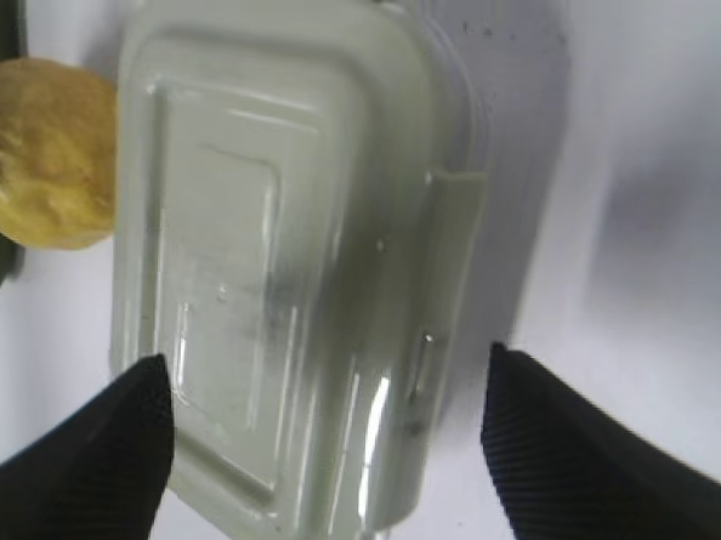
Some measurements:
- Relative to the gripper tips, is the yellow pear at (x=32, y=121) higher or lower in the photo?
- Higher
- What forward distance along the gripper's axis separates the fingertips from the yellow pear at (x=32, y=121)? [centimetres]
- 11.3 centimetres
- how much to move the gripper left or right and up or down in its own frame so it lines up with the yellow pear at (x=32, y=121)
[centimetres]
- Left: 10.1 centimetres, then up: 3.4 centimetres
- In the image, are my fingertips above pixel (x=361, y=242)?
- No
